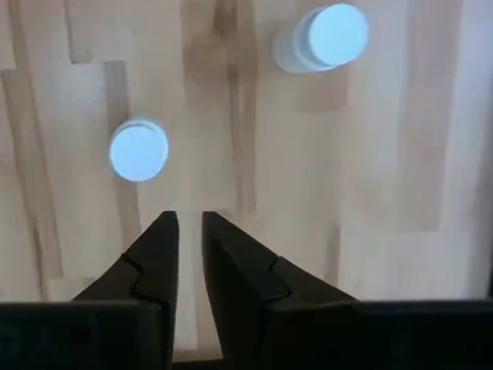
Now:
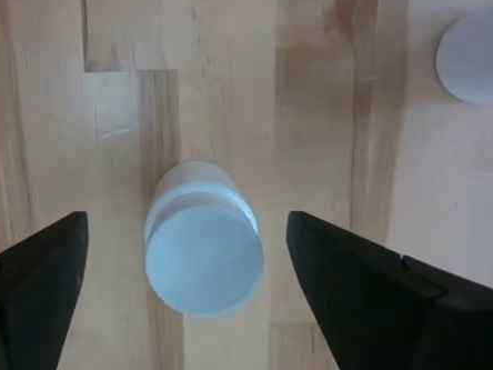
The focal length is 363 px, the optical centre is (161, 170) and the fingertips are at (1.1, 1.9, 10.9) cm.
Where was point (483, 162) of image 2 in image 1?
[305, 107]
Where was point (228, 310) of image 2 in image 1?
[152, 174]
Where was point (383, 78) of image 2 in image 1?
[244, 61]
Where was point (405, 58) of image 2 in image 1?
[255, 49]
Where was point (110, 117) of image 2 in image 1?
[87, 90]
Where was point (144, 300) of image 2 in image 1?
[112, 184]
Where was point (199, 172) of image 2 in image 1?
[141, 118]
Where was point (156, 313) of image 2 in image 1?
[119, 189]
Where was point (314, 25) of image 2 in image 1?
[203, 32]
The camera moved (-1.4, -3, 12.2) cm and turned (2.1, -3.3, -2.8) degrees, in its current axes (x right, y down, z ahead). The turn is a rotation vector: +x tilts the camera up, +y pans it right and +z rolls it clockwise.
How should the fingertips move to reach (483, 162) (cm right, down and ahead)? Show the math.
In image 1: (305, 107)
Lens distortion: small
Without the rotation = (305, 107) rotated by (-2.1, 3.3, 2.8) degrees = (332, 127)
Disparity in x = 332 - 483 = -151 px
Pixels from centre = 332 - 161 = 171 px
Depth = (focal length · move right - pixels from centre · move ahead) / disparity = (363 · (-1.4) - 171 · 12.2) / (-151) = (-508.2 - 2086.2) / (-151) = -2594.4 / (-151) = 17.2 cm
Right of the camera ≈ 15.5 cm
Down from the camera ≈ -0.4 cm
Offset = (right, down, depth) - fingertips = (15.5, -0.4, 17.2) - (1.1, 1.9, 10.9) = (14.4, -2.3, 6.3) cm
Between the fingers? no
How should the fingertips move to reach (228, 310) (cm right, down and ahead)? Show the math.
In image 1: (152, 174)
Lens distortion: small
Without the rotation = (152, 174) rotated by (-2.1, 3.3, 2.8) degrees = (172, 187)
Disparity in y = 187 - 310 = -123 px
Pixels from centre = 187 - 170 = 17 px
Depth = (focal length · move down - pixels from centre · move ahead) / disparity = (363 · (-3) - 17 · 12.2) / (-123) = (-1089 - 207.4) / (-123) = -1296.4 / (-123) = 10.5 cm
Right of the camera = (x - centre x) · depth / focal length = (228 - 161) · 10.5 / 363 = 1.9 cm
Down from the camera = (y - centre y) · depth / focal length = (310 - 170) · 10.5 / 363 = 4.0 cm
Offset = (right, down, depth) - fingertips = (1.9, 4.0, 10.5) - (1.1, 1.9, 10.9) = (0.8, 2.1, -0.4) cm
Between the fingers? no
